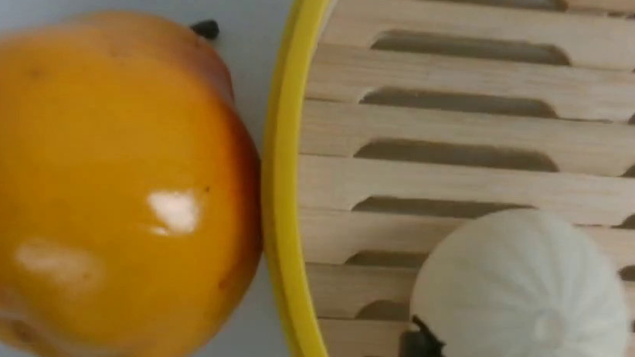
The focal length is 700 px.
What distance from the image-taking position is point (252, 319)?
20.6 centimetres

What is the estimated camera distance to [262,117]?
20.7 cm

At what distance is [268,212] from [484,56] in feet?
0.251

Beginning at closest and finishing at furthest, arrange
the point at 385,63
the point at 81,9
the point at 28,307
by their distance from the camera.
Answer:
the point at 28,307 → the point at 385,63 → the point at 81,9

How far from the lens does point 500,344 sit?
0.477 ft

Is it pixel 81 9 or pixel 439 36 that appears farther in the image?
pixel 81 9

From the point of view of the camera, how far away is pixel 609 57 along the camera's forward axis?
184 millimetres

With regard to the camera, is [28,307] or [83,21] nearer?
[28,307]

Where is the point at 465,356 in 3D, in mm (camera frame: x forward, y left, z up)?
(100, -22, -26)

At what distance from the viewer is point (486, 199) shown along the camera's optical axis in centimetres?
17.8

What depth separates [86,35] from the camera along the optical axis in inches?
5.49

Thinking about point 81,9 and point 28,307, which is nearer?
point 28,307

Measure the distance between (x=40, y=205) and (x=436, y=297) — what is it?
8.4 centimetres

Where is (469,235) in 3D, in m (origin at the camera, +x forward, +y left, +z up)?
(0.158, -0.035, -0.013)

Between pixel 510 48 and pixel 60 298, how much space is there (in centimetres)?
12.4

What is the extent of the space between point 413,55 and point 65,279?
0.101 meters

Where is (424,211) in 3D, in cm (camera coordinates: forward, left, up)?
(17.6, -2.7, -0.8)

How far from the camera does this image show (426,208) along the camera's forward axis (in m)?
0.176

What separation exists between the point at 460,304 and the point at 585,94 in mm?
72

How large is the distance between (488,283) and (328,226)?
0.043 meters

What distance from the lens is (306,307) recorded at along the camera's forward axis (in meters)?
0.143

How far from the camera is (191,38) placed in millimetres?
171

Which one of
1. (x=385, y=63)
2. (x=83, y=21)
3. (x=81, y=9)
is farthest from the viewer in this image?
(x=81, y=9)
